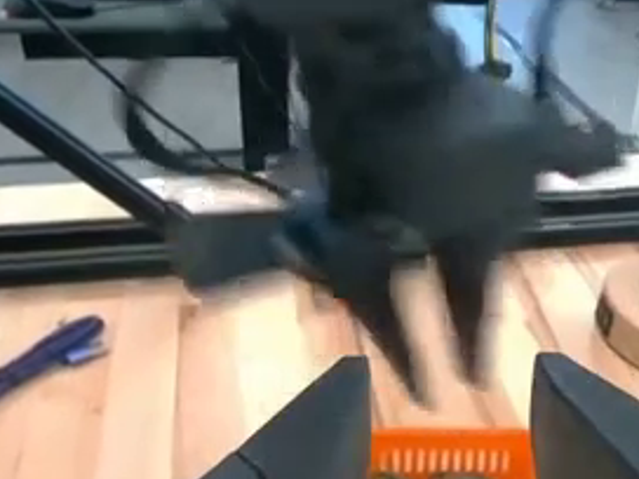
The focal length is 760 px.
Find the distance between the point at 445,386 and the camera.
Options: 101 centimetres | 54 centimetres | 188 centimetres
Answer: 54 centimetres
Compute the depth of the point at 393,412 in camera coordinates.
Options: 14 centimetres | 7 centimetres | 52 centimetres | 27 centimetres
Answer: 52 centimetres
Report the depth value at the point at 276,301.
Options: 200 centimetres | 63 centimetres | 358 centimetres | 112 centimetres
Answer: 63 centimetres
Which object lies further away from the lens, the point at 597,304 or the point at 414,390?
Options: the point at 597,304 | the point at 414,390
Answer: the point at 597,304
